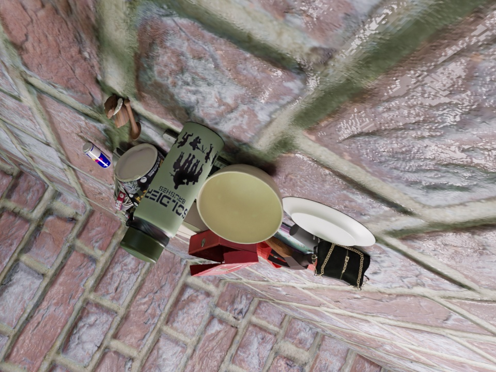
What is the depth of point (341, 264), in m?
0.949
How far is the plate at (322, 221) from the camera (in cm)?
90.2
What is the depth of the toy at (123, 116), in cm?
85.5
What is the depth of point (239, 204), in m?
0.792
